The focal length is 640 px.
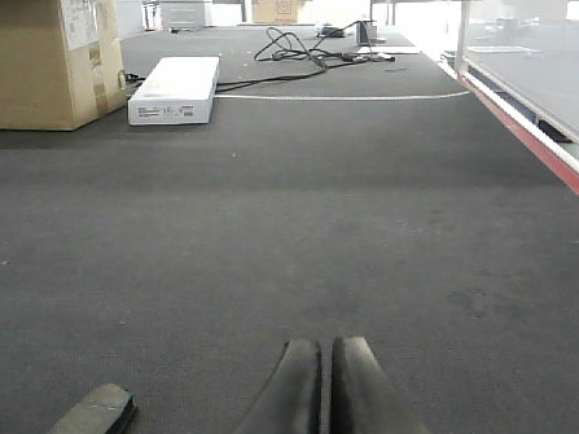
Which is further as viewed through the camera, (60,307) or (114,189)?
(114,189)

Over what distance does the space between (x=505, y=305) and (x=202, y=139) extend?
26.86 inches

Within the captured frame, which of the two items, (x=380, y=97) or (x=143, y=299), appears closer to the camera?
(x=143, y=299)

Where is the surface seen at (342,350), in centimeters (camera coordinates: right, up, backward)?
(1.0, -2.4, -11.6)

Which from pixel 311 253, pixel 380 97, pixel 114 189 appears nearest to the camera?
pixel 311 253

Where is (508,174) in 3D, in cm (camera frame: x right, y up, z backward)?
(29.8, 5.8, -86.1)

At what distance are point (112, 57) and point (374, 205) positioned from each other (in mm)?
761

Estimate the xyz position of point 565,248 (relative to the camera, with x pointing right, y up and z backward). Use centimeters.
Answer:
(27.4, -3.1, -62.5)

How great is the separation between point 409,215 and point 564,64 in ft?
1.572

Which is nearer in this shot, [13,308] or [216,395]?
[216,395]

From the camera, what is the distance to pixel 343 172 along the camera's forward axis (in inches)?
35.03

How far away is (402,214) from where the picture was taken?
727 mm

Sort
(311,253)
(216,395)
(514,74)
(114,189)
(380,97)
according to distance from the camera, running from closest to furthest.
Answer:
(216,395), (311,253), (114,189), (514,74), (380,97)

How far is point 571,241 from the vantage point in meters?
0.641

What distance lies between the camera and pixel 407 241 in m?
0.654

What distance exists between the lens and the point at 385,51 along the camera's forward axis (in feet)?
7.246

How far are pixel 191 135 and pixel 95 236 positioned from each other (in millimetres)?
453

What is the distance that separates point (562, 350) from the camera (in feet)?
1.504

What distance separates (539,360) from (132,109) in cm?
91.5

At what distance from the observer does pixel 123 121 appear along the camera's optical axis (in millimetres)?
1230

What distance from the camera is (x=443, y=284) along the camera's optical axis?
563mm

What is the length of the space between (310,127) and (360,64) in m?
0.853

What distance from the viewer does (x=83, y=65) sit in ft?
3.850
